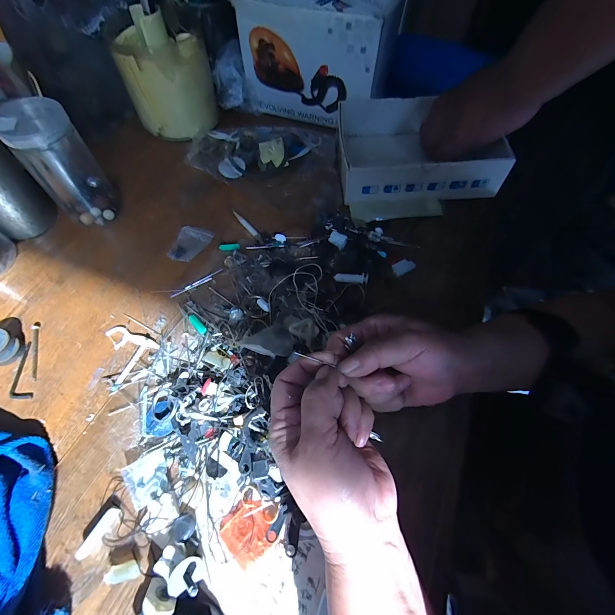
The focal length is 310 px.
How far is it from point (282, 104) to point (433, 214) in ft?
0.999

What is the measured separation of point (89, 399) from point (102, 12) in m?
0.563

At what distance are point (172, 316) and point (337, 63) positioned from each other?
0.396 m

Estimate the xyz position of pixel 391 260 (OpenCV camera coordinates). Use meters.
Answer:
(0.102, -0.056, 0.376)

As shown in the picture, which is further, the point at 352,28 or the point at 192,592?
the point at 352,28

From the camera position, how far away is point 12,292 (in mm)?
347

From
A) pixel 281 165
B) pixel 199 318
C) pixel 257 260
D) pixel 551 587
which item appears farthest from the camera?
pixel 281 165

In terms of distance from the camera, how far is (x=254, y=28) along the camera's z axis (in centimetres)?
42.3

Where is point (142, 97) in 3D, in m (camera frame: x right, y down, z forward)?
(-0.230, -0.292, 0.435)

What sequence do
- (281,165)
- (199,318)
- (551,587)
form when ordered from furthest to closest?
1. (281,165)
2. (199,318)
3. (551,587)

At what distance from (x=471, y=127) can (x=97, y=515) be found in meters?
0.533

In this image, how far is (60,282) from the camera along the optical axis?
0.355m

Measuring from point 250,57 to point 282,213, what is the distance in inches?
9.89

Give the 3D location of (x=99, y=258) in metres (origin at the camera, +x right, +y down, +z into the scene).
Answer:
(-0.247, -0.058, 0.372)

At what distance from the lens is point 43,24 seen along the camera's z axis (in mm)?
462

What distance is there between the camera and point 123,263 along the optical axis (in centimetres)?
37.0

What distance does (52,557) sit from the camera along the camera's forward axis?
234mm

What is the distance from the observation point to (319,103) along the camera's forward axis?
0.477m

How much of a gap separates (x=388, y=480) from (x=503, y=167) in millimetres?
383

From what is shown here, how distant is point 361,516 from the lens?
0.565 feet

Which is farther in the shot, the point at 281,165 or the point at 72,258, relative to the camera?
the point at 281,165

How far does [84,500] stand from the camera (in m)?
0.253

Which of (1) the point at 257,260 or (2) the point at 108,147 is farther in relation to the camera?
(2) the point at 108,147
